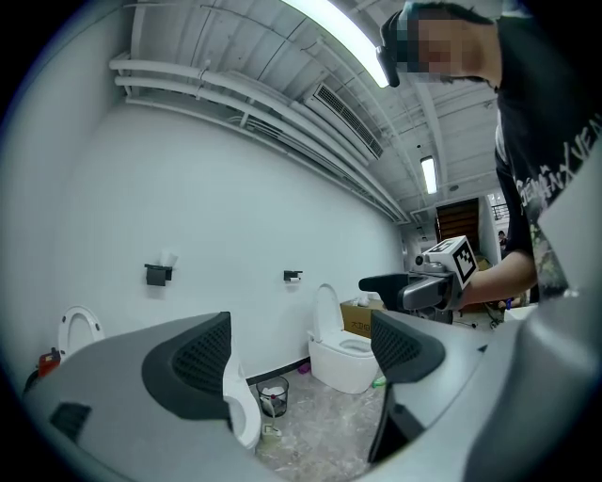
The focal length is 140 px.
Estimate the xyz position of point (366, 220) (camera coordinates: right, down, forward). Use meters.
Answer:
(1.263, -0.402, 2.676)

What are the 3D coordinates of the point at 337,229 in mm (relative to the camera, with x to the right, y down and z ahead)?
(498, -170, 2021)

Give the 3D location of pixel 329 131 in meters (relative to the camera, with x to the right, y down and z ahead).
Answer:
(0.299, -1.226, 1.345)

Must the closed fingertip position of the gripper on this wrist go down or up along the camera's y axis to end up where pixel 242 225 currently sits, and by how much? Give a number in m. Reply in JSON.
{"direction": "up", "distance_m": 0.190}

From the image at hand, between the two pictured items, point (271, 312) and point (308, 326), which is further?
point (308, 326)

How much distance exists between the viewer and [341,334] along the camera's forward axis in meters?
1.252

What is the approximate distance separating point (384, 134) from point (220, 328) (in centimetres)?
237.7

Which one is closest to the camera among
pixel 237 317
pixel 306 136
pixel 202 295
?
pixel 202 295

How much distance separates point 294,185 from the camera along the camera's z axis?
1.655 meters

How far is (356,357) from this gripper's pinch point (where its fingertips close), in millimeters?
1178

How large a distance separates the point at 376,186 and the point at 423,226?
3.563 m

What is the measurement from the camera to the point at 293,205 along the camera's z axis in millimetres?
1589

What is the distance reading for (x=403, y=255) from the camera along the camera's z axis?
13.369 feet

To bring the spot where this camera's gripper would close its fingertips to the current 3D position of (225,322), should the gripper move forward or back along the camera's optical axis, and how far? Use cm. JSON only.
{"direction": "back", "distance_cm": 3.3}

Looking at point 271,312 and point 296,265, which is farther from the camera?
point 296,265

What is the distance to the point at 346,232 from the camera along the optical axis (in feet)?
7.119

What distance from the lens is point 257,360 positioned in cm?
104.1

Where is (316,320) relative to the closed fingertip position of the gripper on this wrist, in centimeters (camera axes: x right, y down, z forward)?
(11.6, 66.9, 107.8)

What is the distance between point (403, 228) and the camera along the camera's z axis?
4.366 m

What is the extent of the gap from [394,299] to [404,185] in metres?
3.354

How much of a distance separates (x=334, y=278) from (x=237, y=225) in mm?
1339

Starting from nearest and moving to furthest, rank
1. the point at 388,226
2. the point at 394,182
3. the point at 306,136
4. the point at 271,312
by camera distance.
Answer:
the point at 271,312, the point at 306,136, the point at 394,182, the point at 388,226

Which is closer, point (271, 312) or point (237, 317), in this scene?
point (237, 317)

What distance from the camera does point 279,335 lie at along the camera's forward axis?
1229mm

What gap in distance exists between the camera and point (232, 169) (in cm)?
119.7

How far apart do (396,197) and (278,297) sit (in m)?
3.484

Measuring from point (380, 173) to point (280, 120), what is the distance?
206.0 centimetres
